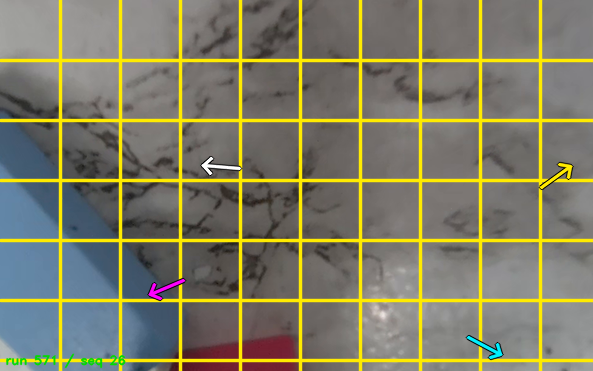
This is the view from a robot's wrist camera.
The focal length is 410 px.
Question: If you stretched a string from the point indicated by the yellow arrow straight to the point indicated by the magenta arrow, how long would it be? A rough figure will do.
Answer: 9 centimeters

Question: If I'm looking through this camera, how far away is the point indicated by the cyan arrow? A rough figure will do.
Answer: 11 centimeters

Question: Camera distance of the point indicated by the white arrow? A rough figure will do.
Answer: 9 centimeters

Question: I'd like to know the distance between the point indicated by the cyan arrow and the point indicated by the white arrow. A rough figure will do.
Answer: 8 centimeters

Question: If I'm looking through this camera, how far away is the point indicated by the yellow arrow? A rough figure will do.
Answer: 10 centimeters

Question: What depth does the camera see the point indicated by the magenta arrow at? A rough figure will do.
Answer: 9 centimeters

